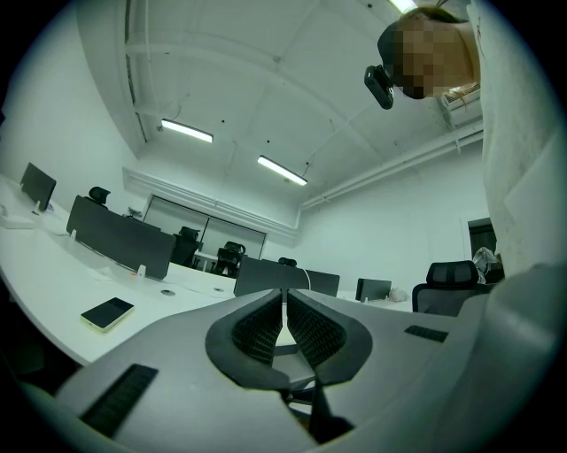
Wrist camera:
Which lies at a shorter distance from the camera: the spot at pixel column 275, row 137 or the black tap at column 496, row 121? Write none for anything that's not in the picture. none
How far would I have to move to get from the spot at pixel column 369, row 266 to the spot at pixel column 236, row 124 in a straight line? 3.90 m
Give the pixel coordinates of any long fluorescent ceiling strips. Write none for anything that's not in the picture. column 187, row 131
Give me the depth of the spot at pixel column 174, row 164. 2.89 m
